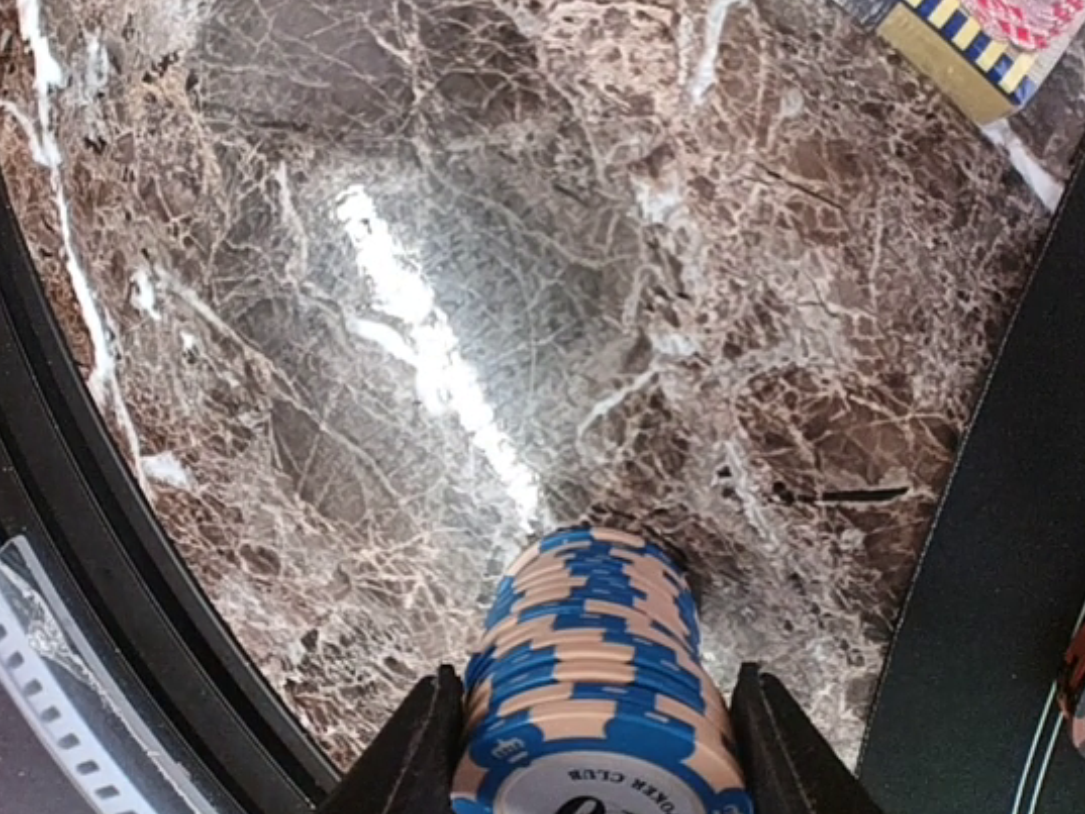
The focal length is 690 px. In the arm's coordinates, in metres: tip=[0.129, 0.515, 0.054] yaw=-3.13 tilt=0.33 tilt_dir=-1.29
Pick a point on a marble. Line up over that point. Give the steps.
Marble: at (473, 213)
Spot straight below the gripper: (598, 708)
Offset right in the picture ≈ -0.026 m
Offset up in the picture ≈ 0.073 m
Picture right, in the arm's axes = (cos(yaw), sin(yaw)) = (cos(-3.13), sin(-3.13)) = (-1.000, -0.012)
Picture up, in the arm's axes = (-sin(yaw), cos(yaw)) = (0.012, -1.000)
Move = offset right × picture right + offset up × picture up = -0.026 × (-1.000, -0.012) + 0.073 × (0.012, -1.000) = (0.027, -0.073) m
Goal = tip + move = (0.129, 0.515) + (0.027, -0.073) = (0.156, 0.442) m
Distance to move = √(0.027² + (-0.073)²) = 0.078 m
Lined up already (within 0.02 m)? 0.078 ≥ 0.02, so no
